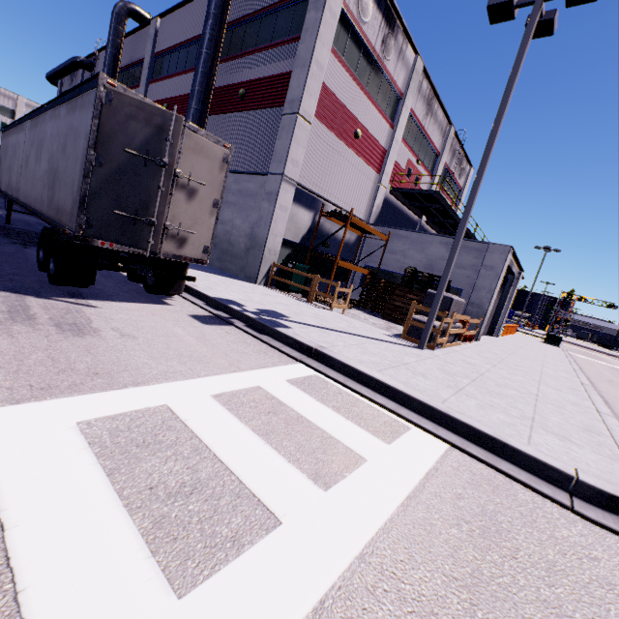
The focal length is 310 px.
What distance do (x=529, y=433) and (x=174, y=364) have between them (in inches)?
220

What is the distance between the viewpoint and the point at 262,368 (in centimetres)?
523

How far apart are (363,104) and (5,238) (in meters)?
16.4

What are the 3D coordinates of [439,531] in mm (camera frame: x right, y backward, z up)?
(1137, -2705, -1940)

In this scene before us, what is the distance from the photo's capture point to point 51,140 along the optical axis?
289 inches

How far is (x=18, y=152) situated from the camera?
10711 mm

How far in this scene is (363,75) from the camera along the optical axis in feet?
51.5

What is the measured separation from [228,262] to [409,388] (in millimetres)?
12376

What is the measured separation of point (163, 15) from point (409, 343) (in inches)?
1069

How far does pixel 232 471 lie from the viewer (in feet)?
8.96

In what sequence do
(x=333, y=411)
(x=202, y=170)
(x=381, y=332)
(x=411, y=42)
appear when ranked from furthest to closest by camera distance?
(x=411, y=42) > (x=381, y=332) > (x=202, y=170) > (x=333, y=411)

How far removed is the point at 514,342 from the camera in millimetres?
21484

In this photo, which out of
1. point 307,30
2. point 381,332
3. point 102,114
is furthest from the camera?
point 307,30

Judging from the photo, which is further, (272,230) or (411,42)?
(411,42)

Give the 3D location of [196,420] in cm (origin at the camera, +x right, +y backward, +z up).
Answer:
(-121, -332, -119)

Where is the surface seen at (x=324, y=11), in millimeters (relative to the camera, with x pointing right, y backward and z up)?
(601, -12398, 11953)

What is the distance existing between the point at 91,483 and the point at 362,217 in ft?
62.5

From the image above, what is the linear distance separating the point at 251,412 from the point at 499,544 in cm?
273

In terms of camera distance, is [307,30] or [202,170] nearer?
[202,170]

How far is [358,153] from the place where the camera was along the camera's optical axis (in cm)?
1708

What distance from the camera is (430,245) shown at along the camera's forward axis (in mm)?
17422

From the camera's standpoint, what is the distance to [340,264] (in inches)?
612

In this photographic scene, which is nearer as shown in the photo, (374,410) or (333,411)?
(333,411)
